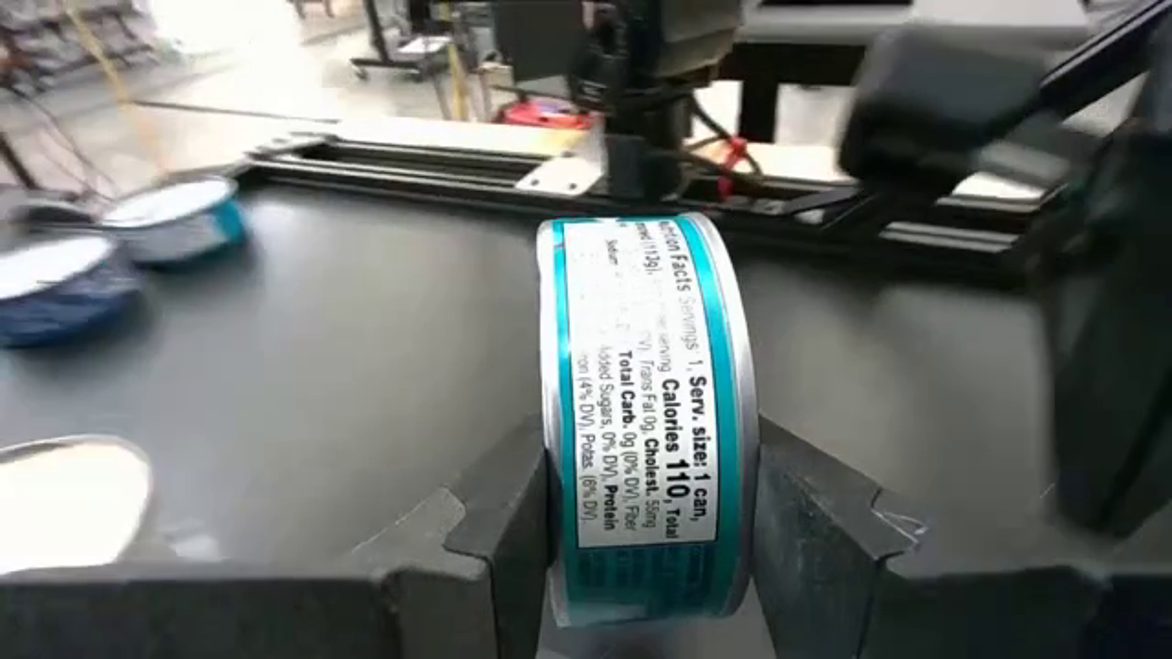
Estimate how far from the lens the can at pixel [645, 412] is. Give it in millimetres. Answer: 89 millimetres.
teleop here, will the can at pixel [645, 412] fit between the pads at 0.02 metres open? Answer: Nope.
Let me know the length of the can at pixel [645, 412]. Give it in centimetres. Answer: 7.0 centimetres.
